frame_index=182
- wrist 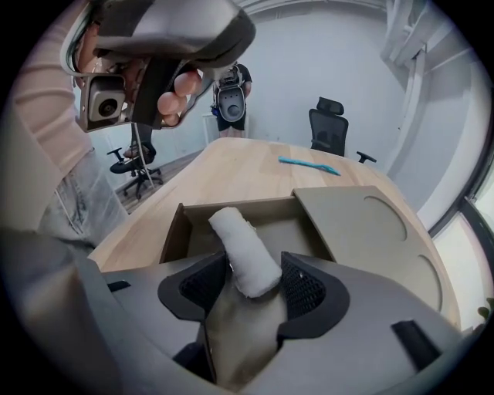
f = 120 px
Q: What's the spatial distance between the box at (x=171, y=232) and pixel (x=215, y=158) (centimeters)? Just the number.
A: 25.8
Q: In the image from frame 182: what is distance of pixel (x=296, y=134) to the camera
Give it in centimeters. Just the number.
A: 172.9
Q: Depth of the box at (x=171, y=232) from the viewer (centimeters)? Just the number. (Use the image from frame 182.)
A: 9.2
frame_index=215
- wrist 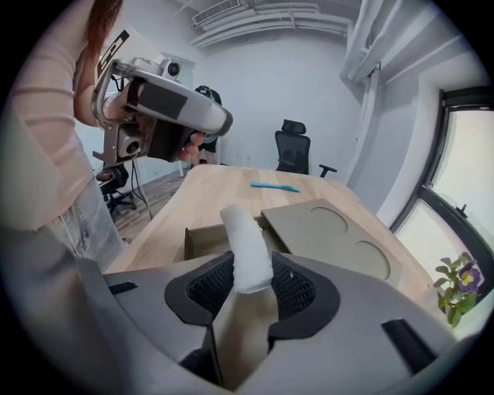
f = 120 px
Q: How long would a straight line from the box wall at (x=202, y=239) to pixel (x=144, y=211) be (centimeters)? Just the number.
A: 157.3
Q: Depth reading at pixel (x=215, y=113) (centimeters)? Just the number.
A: 7.9
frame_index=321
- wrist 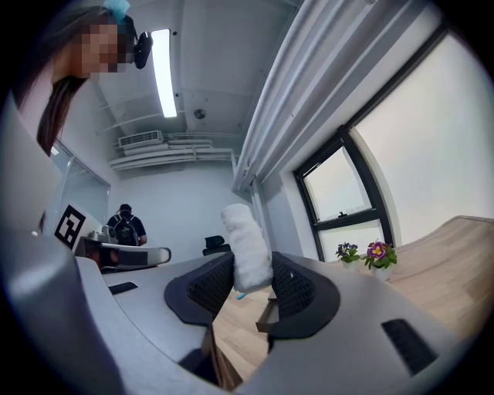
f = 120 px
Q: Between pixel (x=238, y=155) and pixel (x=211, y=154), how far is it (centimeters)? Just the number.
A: 56.8
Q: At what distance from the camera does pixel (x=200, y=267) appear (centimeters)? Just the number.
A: 7.0
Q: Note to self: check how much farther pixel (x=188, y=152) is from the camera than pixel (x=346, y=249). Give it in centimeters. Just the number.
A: 165.3
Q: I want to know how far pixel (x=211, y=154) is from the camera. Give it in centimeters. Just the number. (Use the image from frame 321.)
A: 231.4
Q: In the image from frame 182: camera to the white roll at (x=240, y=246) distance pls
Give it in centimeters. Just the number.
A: 9.3
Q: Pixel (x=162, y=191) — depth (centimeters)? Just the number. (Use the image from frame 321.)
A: 210.3
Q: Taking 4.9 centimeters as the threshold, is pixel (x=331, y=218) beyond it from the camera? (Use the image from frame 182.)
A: Yes
